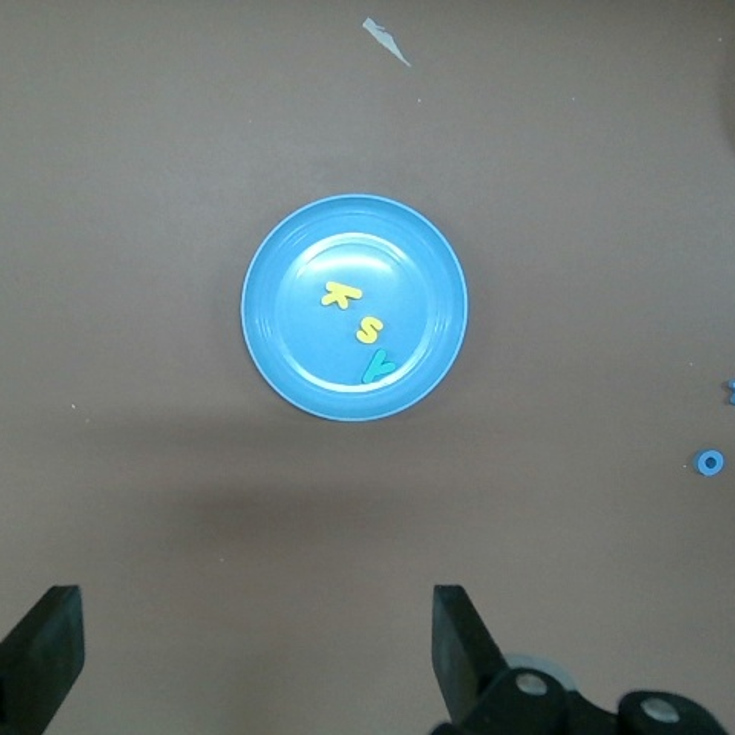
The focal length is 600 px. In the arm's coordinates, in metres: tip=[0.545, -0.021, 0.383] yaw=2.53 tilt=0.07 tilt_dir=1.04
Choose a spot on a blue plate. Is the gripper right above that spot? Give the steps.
Blue plate: pixel (356, 302)
Where the gripper would land: (283, 377)
Offset right in the picture ~ 0.066 m
Offset up in the picture ~ 0.064 m
Picture right, in the arm's axes = (cos(yaw), sin(yaw)) = (cos(2.53), sin(2.53)) = (-0.819, 0.574)
Picture up, in the arm's axes = (-sin(yaw), cos(yaw)) = (-0.574, -0.819)
Move = offset right * picture right + offset up * picture up = 0.066 * (-0.819, 0.574) + 0.064 * (-0.574, -0.819) = (-0.091, -0.015) m
Target = tip + move = (0.545, -0.021) + (-0.091, -0.015) = (0.454, -0.036) m
Length of the move = sqrt((-0.091)**2 + (-0.015)**2) = 0.092 m
Lined up (within 0.02 m)? 0.092 >= 0.02, so no
